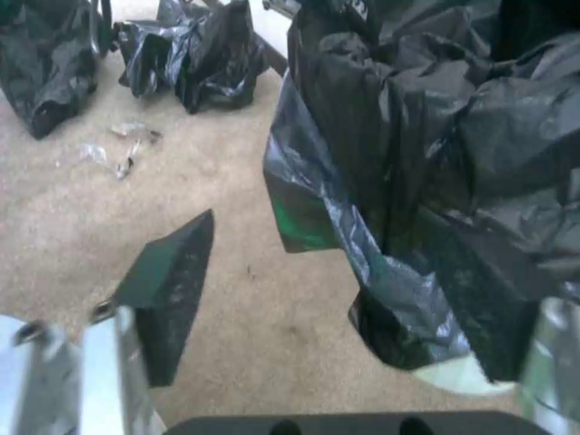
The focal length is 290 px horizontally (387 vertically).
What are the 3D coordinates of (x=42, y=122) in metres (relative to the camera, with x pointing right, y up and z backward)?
(-0.625, 0.175, -0.733)

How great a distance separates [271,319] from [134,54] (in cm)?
65.3

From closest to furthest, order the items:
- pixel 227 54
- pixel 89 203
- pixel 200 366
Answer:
pixel 200 366
pixel 89 203
pixel 227 54

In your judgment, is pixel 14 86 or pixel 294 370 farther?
pixel 14 86

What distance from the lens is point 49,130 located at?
74.5 centimetres

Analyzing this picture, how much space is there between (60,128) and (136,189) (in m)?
0.306

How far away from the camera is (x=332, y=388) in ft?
1.436

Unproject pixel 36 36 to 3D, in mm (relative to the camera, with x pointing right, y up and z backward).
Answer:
(-678, 359, -779)

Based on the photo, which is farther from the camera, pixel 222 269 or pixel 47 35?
pixel 47 35

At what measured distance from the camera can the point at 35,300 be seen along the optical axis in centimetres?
49.2

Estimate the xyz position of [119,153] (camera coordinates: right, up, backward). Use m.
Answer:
(-0.419, 0.115, -0.715)

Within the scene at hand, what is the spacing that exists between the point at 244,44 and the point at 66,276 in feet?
2.088

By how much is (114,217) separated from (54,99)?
1.181ft

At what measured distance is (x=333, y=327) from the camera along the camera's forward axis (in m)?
0.493

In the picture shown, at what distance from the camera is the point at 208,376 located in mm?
438

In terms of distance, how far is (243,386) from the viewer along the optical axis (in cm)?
43.2

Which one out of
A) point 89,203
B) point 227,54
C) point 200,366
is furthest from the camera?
point 227,54

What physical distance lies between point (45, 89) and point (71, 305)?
518 millimetres

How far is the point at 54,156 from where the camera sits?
696 millimetres

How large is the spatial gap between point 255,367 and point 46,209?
0.513 metres

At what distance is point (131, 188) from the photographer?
651 mm

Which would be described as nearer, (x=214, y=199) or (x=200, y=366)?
(x=200, y=366)

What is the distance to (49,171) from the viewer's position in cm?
66.9
